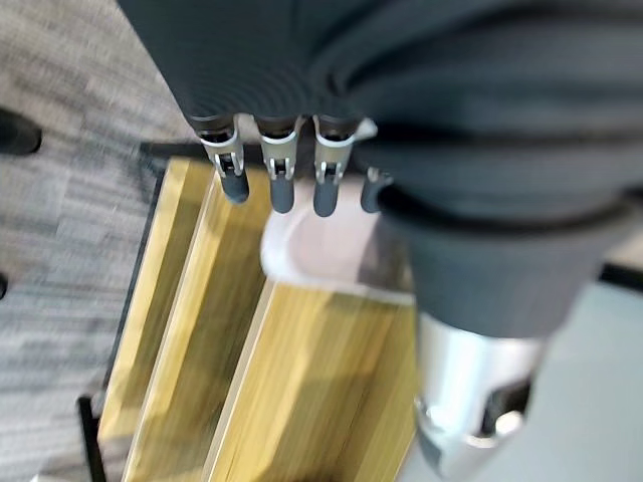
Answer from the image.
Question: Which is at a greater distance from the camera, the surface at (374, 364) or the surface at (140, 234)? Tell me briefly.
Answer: The surface at (140, 234).

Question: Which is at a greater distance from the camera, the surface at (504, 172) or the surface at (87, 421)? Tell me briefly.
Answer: The surface at (87, 421).

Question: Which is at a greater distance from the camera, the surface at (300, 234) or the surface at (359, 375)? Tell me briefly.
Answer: The surface at (359, 375).

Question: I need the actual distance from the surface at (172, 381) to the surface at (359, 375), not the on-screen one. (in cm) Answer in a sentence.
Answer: They're about 26.6 cm apart.

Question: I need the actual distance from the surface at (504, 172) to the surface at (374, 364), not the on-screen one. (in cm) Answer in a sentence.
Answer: The distance is about 43.5 cm.

